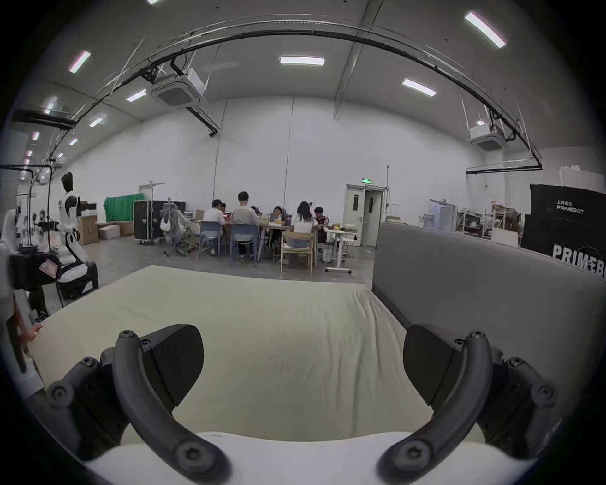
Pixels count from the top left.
Prompt: the depth at the spot at (202, 270) (m)?
Response: ~2.72 m

Prompt: distance from camera to the spot at (177, 246) (m)?
Response: ~3.57 m

Prompt: Say which is nearer to the lens: the spot at (318, 194) or the spot at (412, 303).
Response: the spot at (412, 303)

Prompt: Now find how far the spot at (398, 216) is from the spot at (318, 194). (Unit: m)
Response: ~3.11 m

